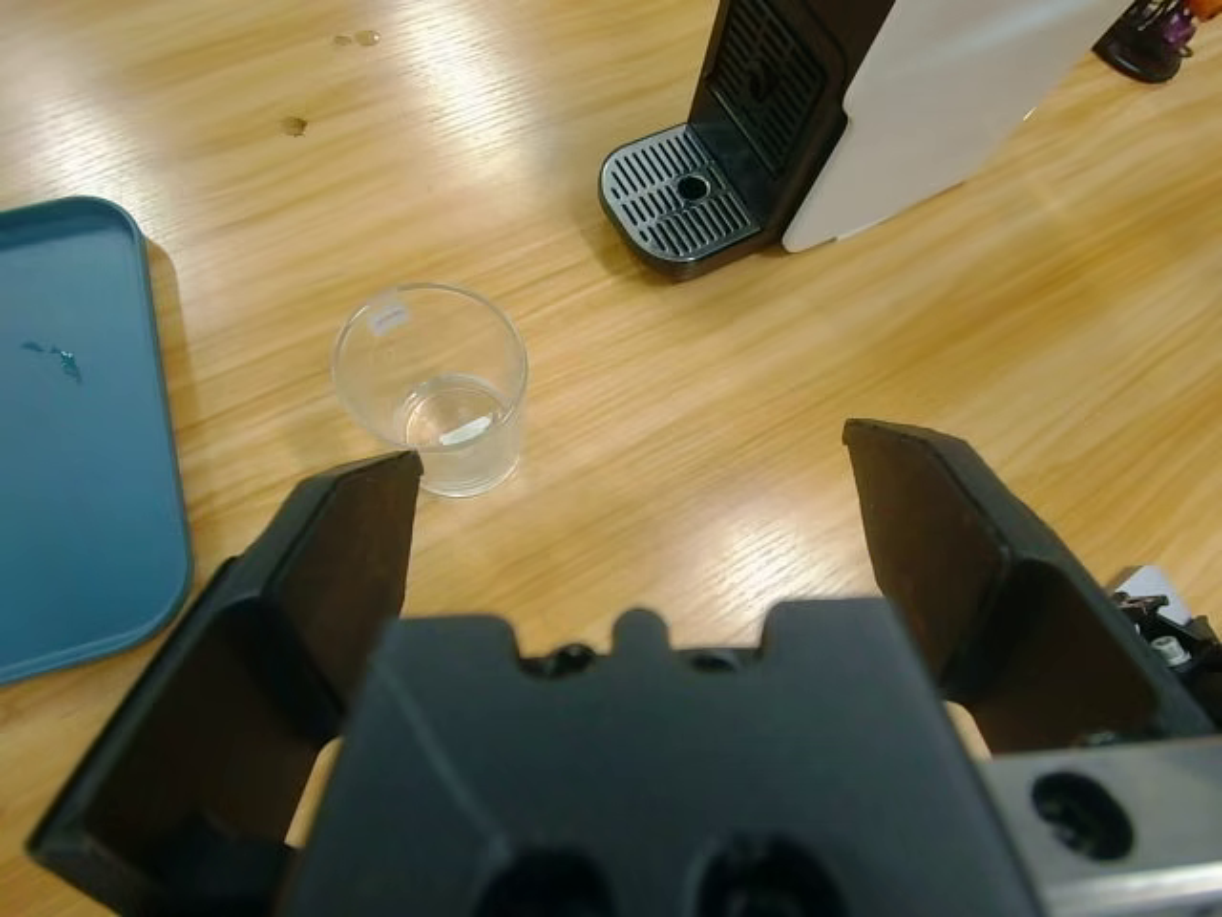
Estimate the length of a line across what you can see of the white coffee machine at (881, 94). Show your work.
Real span ~ 27.4 cm
Opposite edges: (604, 164), (1093, 42)
Apparent span = sqrt((1093 - 604)**2 + (164 - 42)**2) = 504 px
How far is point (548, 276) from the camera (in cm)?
33.1
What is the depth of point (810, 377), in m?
0.34
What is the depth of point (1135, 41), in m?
0.46
